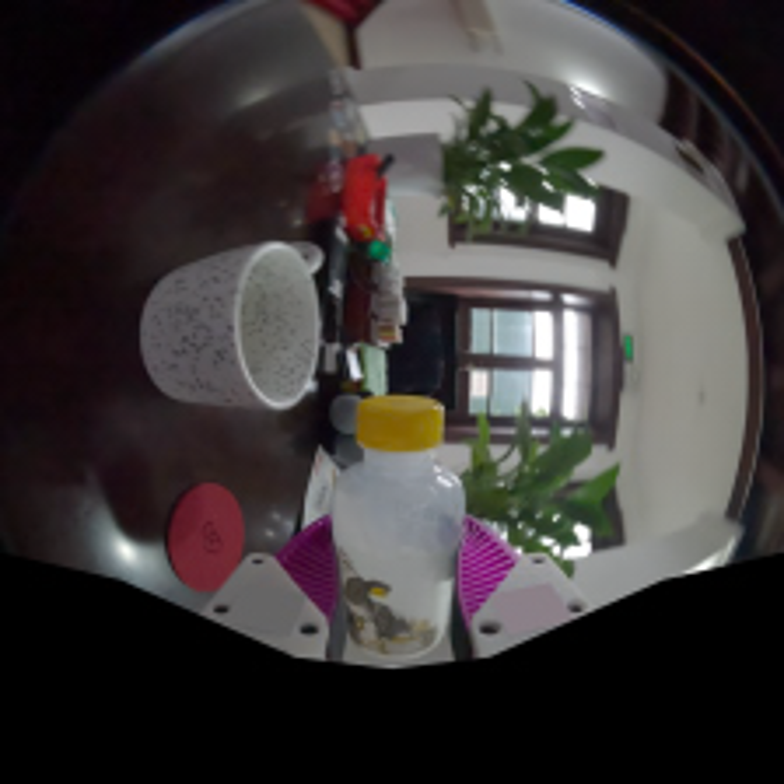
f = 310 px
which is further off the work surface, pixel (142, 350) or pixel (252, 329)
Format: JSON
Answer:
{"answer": "pixel (252, 329)"}
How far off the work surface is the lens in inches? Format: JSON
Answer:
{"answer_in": 6.5}
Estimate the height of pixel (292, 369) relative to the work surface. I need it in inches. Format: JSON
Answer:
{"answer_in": 2.5}
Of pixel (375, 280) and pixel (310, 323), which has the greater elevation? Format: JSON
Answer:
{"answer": "pixel (310, 323)"}
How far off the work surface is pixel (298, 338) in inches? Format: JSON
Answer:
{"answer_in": 2.6}
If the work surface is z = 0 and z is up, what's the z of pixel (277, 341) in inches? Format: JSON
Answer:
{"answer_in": 1.9}
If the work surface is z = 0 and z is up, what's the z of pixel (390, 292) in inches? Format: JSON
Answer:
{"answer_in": 2.5}
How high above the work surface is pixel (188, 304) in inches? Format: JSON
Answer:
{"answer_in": 1.8}
